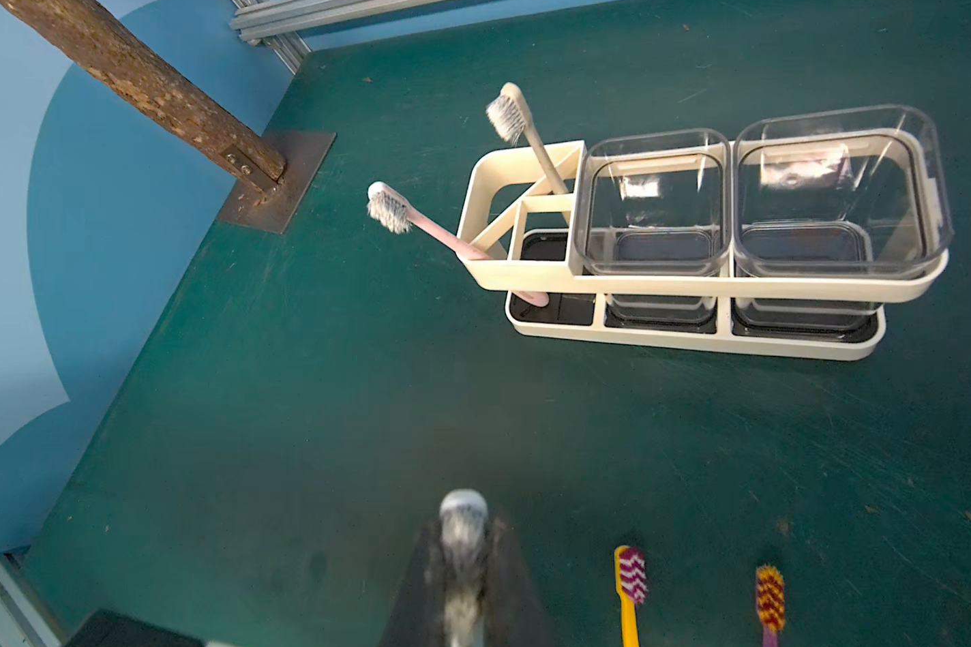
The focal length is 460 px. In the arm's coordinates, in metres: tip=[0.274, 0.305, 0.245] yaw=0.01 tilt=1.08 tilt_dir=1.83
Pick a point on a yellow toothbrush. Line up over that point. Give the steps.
Yellow toothbrush: pixel (630, 560)
Going straight down, the gripper lands at: (615, 578)
Error right in the image ~ 0.010 m
Error up in the image ~ 0.009 m
Image right, in the arm's axes = (cos(yaw), sin(yaw)) = (cos(0.01), sin(0.01)) = (1.000, 0.010)
Image up, in the arm's axes = (-sin(yaw), cos(yaw)) = (-0.010, 1.000)
Move = error right * image right + error up * image up = 0.010 * (1.000, 0.010) + 0.009 * (-0.010, 1.000) = (0.010, 0.009) m
New position = tip + move = (0.274, 0.305) + (0.010, 0.009) = (0.284, 0.314) m
Distance to move = sqrt(0.010**2 + 0.009**2) = 0.013 m
Lined up before the move (within 0.02 m)? 0.013 < 0.02, so yes
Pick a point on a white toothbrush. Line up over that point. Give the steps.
White toothbrush: pixel (394, 213)
Going straight down, the gripper lands at: (615, 578)
Error right in the image ~ -0.058 m
Error up in the image ~ 0.141 m
Image right, in the arm's axes = (cos(yaw), sin(yaw)) = (cos(0.01), sin(0.01)) = (1.000, 0.010)
Image up, in the arm's axes = (-sin(yaw), cos(yaw)) = (-0.010, 1.000)
Move = error right * image right + error up * image up = -0.058 * (1.000, 0.010) + 0.141 * (-0.010, 1.000) = (-0.059, 0.140) m
New position = tip + move = (0.274, 0.305) + (-0.059, 0.140) = (0.215, 0.445) m
Distance to move = sqrt((-0.059)**2 + 0.140**2) = 0.152 m
Lined up before the move (within 0.02 m)? 0.152 >= 0.02, so no
